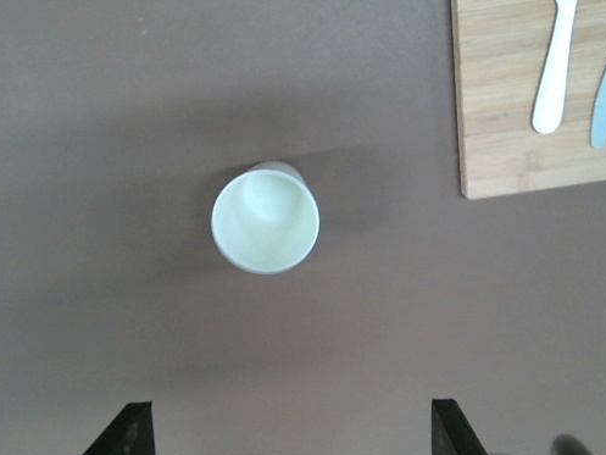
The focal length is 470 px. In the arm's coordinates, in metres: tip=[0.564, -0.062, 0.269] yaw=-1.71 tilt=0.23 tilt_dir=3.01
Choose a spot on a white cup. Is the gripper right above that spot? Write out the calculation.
White cup: pixel (265, 212)
Where the gripper would land: (305, 222)
Offset right in the picture ≈ -0.035 m
Offset up in the picture ≈ -0.009 m, after correcting for the viewing angle (in raw pixels, the point is above the landing spot)
Picture right, in the arm's axes = (cos(yaw), sin(yaw)) = (cos(-1.71), sin(-1.71)) = (-0.139, -0.990)
Picture up, in the arm's axes = (-sin(yaw), cos(yaw)) = (0.990, -0.139)
Move = offset right × picture right + offset up × picture up = -0.035 × (-0.139, -0.990) + (-0.009) × (0.990, -0.139) = (-0.004, 0.036) m
Goal = tip + move = (0.564, -0.062) + (-0.004, 0.036) = (0.560, -0.026) m
Length of the move = √((-0.004)² + 0.036²) = 0.036 m
Lined up (within 0.02 m)? 0.036 ≥ 0.02, so no
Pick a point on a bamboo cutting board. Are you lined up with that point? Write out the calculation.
Bamboo cutting board: pixel (504, 9)
Where the gripper would land: (305, 222)
Offset right in the picture ≈ 0.152 m
Offset up in the picture ≈ 0.150 m
Picture right, in the arm's axes = (cos(yaw), sin(yaw)) = (cos(-1.71), sin(-1.71)) = (-0.139, -0.990)
Picture up, in the arm's axes = (-sin(yaw), cos(yaw)) = (0.990, -0.139)
Move = offset right × picture right + offset up × picture up = 0.152 × (-0.139, -0.990) + 0.150 × (0.990, -0.139) = (0.127, -0.171) m
Goal = tip + move = (0.564, -0.062) + (0.127, -0.171) = (0.691, -0.233) m
Length of the move = √(0.127² + (-0.171)²) = 0.213 m
Lined up (within 0.02 m)? 0.213 ≥ 0.02, so no
